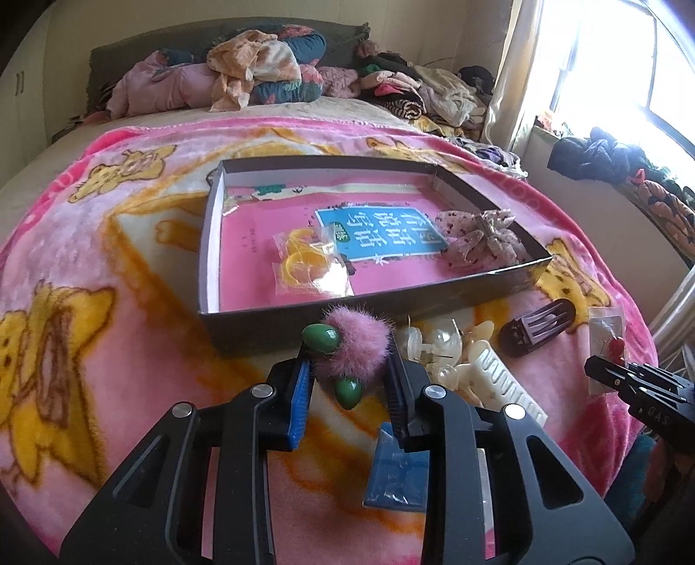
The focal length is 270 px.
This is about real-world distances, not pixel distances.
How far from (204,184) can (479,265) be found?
0.323m

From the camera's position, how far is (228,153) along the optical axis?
0.375m

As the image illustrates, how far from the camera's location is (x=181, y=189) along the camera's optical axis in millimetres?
274

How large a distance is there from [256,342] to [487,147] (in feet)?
5.521

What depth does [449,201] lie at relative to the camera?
0.348 m

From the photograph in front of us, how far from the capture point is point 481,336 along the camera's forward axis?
0.515 ft

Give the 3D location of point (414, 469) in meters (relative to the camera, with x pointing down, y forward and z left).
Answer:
(0.082, 0.090, -0.029)

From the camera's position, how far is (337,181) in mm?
324

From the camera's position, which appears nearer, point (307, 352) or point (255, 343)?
point (307, 352)

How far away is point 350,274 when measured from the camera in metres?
0.204

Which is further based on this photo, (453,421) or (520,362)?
(520,362)

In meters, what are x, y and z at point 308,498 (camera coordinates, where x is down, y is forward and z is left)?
(0.103, 0.093, 0.018)

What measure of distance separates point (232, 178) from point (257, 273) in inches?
6.16

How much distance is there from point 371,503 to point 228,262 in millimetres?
186

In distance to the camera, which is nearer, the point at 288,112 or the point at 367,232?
the point at 367,232

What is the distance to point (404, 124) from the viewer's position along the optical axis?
0.895 m

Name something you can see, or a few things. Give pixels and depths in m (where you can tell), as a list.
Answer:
- pink cartoon-print blanket (108, 269)
- fluffy pink pompom hair tie (353, 348)
- pale patterned fabric bow (482, 237): 0.227 m
- dark brown hair clip (536, 329): 0.182 m
- small blue packet (397, 469): 0.091 m
- shallow dark box (260, 323): 0.125 m

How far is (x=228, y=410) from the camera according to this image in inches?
2.62
